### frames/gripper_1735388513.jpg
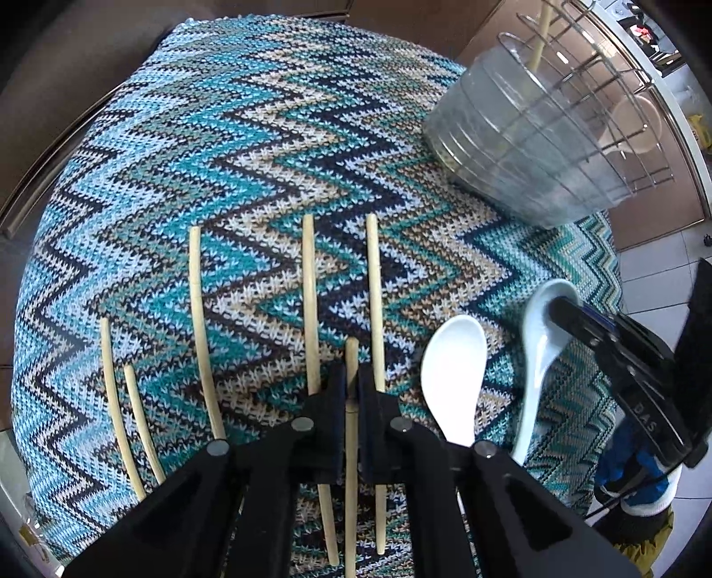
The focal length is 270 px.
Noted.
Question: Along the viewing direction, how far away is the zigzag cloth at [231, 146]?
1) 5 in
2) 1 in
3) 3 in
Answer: 1) 5 in

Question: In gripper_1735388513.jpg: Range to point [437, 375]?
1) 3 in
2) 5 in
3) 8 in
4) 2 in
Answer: 2) 5 in

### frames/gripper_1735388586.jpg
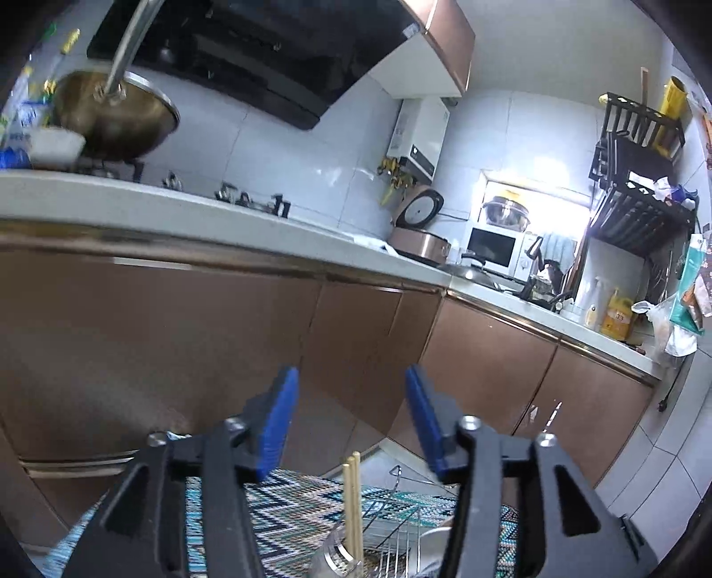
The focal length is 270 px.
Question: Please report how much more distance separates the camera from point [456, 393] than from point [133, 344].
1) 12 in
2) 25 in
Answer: 2) 25 in

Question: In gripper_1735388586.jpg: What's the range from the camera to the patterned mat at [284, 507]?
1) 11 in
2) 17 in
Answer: 1) 11 in

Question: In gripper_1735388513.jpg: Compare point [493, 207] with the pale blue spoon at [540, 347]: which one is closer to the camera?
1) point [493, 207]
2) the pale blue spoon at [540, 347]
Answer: 2) the pale blue spoon at [540, 347]

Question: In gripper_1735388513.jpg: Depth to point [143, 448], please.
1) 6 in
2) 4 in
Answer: 2) 4 in

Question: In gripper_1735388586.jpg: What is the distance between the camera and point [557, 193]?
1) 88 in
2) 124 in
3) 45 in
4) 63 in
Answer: 3) 45 in

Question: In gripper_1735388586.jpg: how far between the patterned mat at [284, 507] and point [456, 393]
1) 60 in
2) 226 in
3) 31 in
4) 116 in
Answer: 3) 31 in

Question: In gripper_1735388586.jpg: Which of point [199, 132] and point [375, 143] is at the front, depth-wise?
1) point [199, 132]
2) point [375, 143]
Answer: 1) point [199, 132]

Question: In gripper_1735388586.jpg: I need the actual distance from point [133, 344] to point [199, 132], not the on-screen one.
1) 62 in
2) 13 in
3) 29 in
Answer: 3) 29 in

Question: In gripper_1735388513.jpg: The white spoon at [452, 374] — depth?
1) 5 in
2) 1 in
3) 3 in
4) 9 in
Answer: 1) 5 in

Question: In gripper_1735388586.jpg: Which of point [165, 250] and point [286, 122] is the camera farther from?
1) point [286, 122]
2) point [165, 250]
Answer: 1) point [286, 122]

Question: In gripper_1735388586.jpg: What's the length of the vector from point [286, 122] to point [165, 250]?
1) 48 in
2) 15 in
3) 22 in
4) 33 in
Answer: 4) 33 in

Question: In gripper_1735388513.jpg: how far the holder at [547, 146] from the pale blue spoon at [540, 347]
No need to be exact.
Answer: 5 in

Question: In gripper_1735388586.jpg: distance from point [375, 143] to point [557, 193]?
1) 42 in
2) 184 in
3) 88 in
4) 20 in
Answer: 1) 42 in

